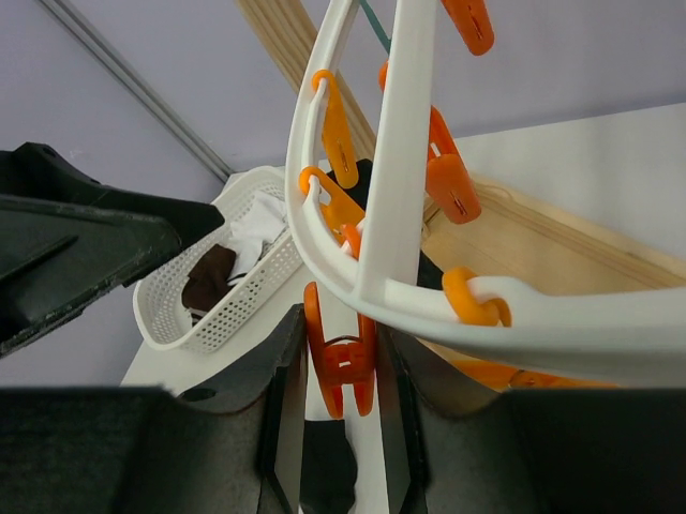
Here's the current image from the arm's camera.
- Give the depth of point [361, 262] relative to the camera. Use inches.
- 4.3 in
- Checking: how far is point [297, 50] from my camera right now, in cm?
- 36.6 cm
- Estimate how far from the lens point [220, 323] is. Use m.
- 0.660 m
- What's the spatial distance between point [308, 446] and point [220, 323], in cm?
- 26.2 cm
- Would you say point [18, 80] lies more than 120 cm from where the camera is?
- no
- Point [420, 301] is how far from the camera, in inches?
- 4.0 in
